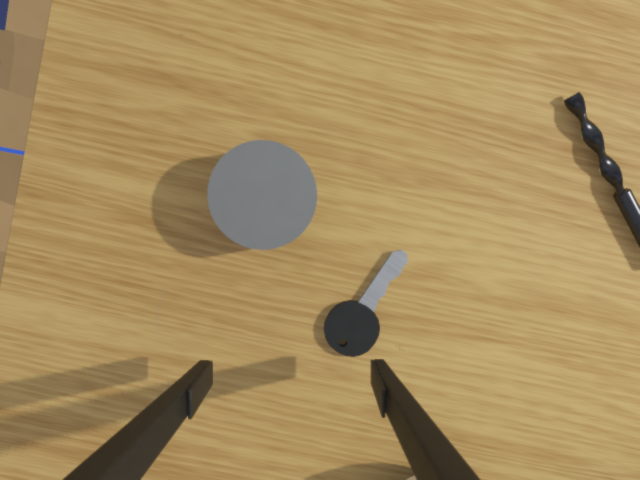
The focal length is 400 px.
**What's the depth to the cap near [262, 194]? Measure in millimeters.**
161 mm

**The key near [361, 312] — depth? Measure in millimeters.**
183 mm

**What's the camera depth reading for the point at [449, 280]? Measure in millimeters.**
188 mm

